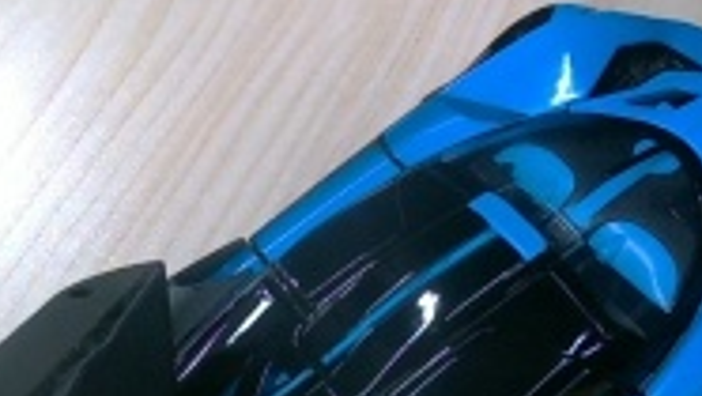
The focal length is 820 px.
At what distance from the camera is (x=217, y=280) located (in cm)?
11.2

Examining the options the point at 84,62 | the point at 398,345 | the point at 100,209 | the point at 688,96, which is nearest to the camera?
the point at 398,345

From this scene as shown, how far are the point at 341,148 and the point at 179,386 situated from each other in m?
0.074

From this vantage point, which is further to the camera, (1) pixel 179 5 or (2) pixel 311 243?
(1) pixel 179 5

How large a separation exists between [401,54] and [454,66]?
0.45 inches

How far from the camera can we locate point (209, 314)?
4.21 inches

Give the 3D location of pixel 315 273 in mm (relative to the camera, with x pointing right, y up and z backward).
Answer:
(-4, -10, -104)

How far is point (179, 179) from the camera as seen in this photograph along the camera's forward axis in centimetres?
16.1

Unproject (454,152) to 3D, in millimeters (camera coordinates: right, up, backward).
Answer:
(15, 6, -120)

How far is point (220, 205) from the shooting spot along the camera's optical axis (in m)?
0.156

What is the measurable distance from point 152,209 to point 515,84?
0.073 metres

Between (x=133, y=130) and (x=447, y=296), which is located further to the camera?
(x=133, y=130)

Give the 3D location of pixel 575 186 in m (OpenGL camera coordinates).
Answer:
(0.031, 0.001, -0.112)

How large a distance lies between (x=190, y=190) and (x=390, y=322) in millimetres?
75

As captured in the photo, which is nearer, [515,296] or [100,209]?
[515,296]

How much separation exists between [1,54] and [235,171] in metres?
0.071

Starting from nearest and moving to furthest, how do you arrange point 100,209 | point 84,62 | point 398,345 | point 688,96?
1. point 398,345
2. point 688,96
3. point 100,209
4. point 84,62

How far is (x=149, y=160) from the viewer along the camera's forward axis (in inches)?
6.52

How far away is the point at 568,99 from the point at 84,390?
0.083 m

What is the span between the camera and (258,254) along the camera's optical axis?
11.4cm

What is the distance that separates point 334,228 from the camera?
4.37 inches

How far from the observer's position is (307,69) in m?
0.171

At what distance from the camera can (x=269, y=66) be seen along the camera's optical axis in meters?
0.174
